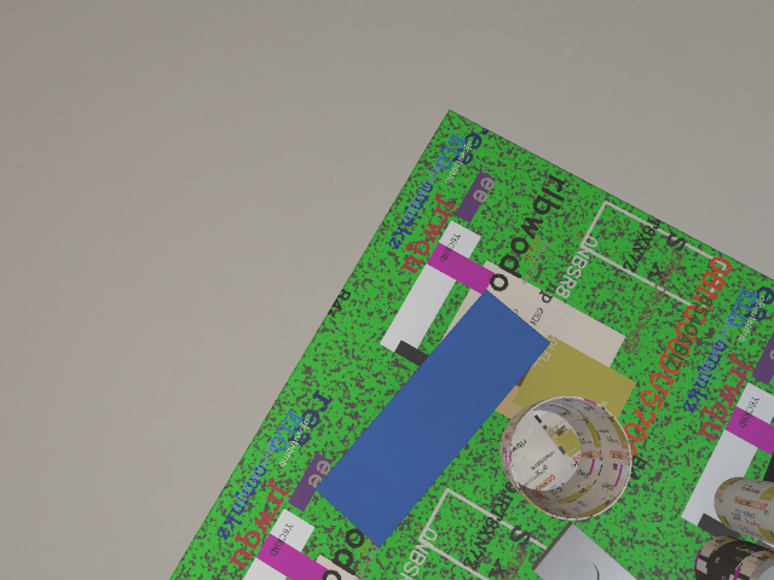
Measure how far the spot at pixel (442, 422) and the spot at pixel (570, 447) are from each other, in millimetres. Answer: 139
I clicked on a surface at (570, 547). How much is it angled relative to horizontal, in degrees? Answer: 0
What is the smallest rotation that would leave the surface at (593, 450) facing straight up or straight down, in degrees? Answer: 84
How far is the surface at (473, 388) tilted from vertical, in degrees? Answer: 90
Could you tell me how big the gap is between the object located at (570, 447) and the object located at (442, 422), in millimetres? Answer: 17
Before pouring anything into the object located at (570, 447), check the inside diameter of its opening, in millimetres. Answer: 97
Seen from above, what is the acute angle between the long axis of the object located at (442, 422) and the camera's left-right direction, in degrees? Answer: 49
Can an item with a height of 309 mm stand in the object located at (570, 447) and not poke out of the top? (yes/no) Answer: No.
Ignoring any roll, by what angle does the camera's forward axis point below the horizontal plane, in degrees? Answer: 80
